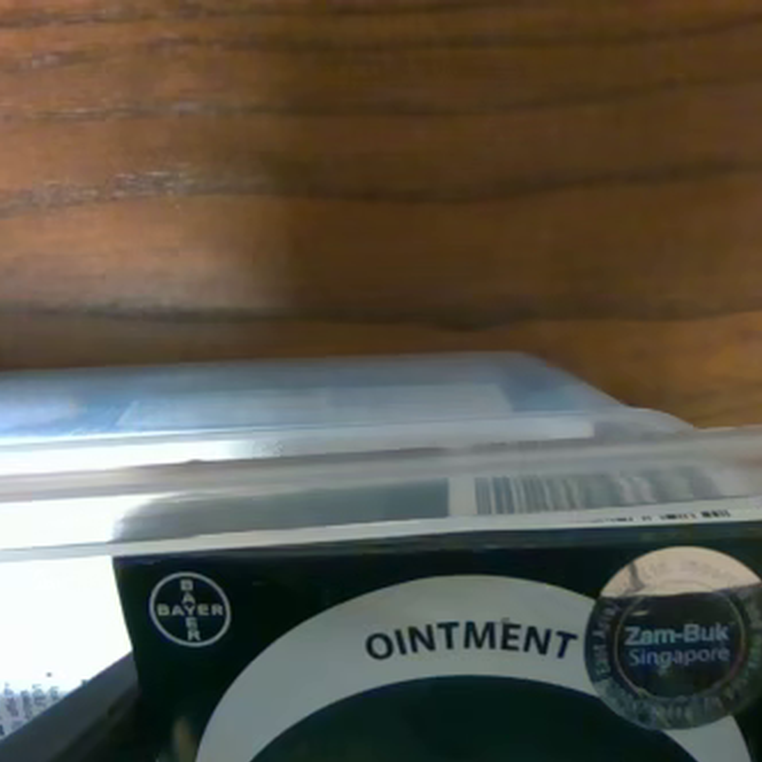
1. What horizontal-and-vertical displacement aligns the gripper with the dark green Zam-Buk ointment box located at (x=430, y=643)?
0.3 cm to the left, 2.4 cm up
